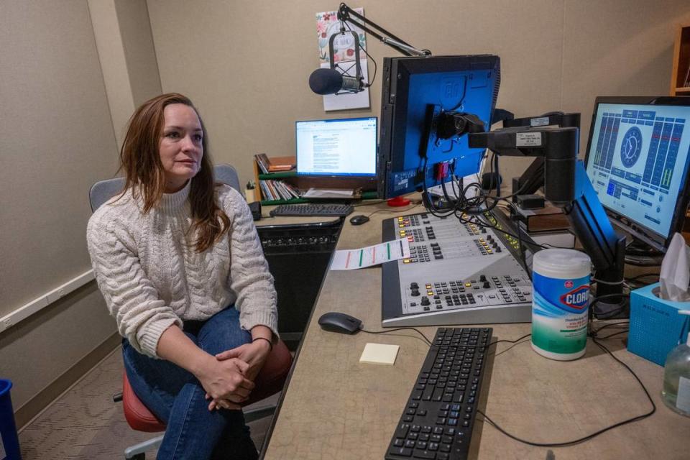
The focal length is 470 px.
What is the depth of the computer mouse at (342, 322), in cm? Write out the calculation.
Edge pixels: (318, 320), (362, 326)
Actual span ≈ 10.8 cm
Span in pixels = √((362 − 318)² + (326 − 320)²) = 44 px
Depth = focal length × actual span ÷ span in pixels = 470 × 10.8 ÷ 44 = 115.4 cm
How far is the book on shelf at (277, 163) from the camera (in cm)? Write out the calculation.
Edge pixels: (255, 161), (295, 161)
Actual span ≈ 23.8 cm
Span in pixels = 295 − 255 = 40 px
Depth = focal length × actual span ÷ span in pixels = 470 × 23.8 ÷ 40 = 279.6 cm
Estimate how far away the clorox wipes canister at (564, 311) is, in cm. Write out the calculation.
Edge pixels: (562, 248), (559, 360)
Actual span ≈ 21.3 cm
Span in pixels = √((562 − 559)² + (360 − 248)²) = 112 px
Depth = focal length × actual span ÷ span in pixels = 470 × 21.3 ÷ 112 = 89.4 cm
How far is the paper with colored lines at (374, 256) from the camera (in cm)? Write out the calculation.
Edge pixels: (330, 264), (410, 250)
Actual span ≈ 27.4 cm
Span in pixels = √((410 − 330)² + (264 − 250)²) = 81 px
Depth = focal length × actual span ÷ span in pixels = 470 × 27.4 ÷ 81 = 159.0 cm
